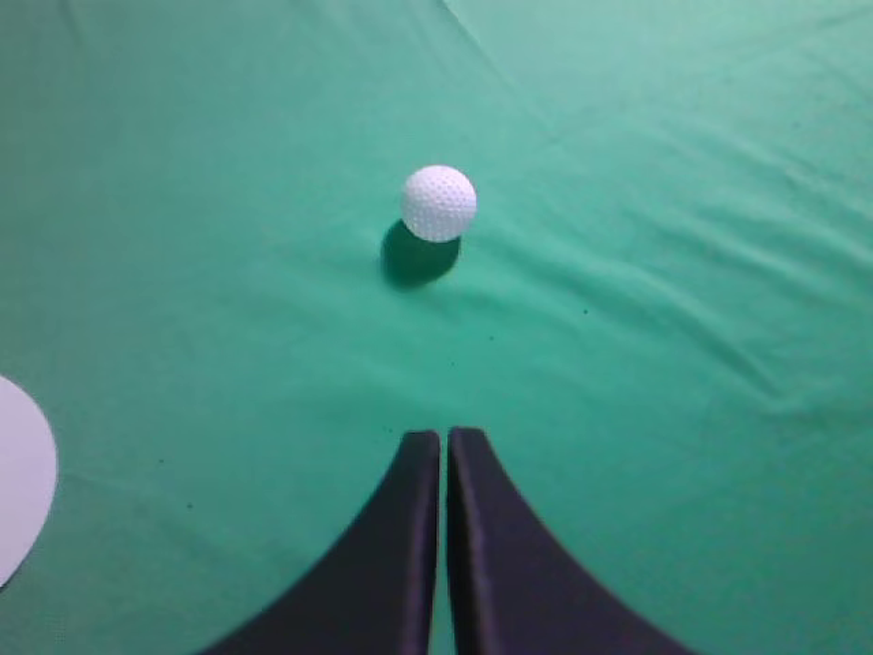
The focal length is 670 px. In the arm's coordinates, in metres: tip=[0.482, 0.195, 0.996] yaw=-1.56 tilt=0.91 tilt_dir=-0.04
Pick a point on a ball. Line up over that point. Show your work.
Ball: at (438, 191)
Where the gripper would land: (414, 611)
Gap right in the picture ≈ 0.006 m
Gap up in the picture ≈ 0.187 m
Picture right, in the arm's axes = (cos(yaw), sin(yaw)) = (cos(-1.56), sin(-1.56)) = (0.011, -1.000)
Picture up, in the arm's axes = (-sin(yaw), cos(yaw)) = (1.000, 0.011)
Move = gap right × picture right + gap up × picture up = 0.006 × (0.011, -1.000) + 0.187 × (1.000, 0.011) = (0.187, -0.004) m
Goal = tip + move = (0.482, 0.195) + (0.187, -0.004) = (0.669, 0.191) m
Distance to move = √(0.187² + (-0.004)²) = 0.187 m
Lined up to begin with (within 0.02 m)? 0.187 ≥ 0.02, so no
